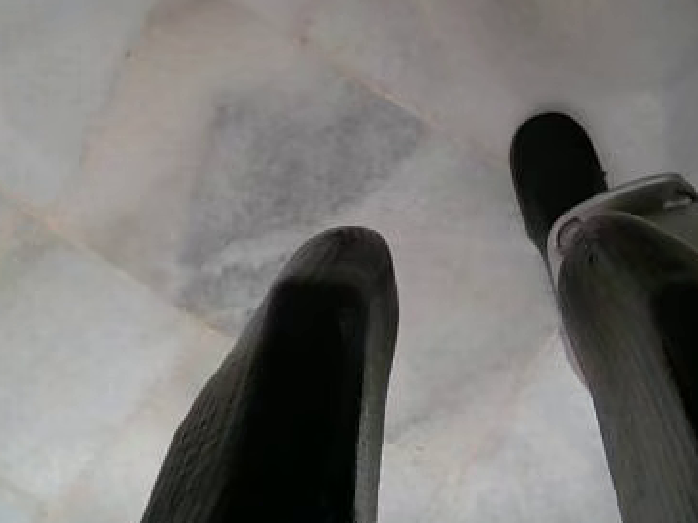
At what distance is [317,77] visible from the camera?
2.131 ft

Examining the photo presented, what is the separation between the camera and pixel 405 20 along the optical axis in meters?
0.63

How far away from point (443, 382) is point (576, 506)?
0.15 metres

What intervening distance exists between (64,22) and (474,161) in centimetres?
37.4

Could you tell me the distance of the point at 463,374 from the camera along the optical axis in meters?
0.67

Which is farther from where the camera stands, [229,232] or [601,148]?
[229,232]

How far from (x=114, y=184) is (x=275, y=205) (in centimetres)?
14.5

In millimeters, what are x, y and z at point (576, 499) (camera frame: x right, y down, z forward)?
(195, 203, 666)

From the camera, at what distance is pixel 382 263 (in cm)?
8.8

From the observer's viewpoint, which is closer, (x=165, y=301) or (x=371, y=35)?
(x=371, y=35)

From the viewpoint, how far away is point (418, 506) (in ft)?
2.27

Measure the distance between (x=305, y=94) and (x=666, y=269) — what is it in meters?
0.60

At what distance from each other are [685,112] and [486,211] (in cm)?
18.0

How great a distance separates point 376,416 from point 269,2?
0.62m

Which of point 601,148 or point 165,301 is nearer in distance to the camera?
point 601,148

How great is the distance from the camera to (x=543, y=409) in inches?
25.94

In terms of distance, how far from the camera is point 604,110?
61.0 centimetres

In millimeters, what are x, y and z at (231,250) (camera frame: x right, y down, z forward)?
(-100, -11, 689)

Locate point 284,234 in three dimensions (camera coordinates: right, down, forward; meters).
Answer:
(-0.054, -0.024, 0.678)

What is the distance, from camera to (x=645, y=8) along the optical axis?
59.1 centimetres

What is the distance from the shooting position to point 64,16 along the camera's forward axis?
681 millimetres
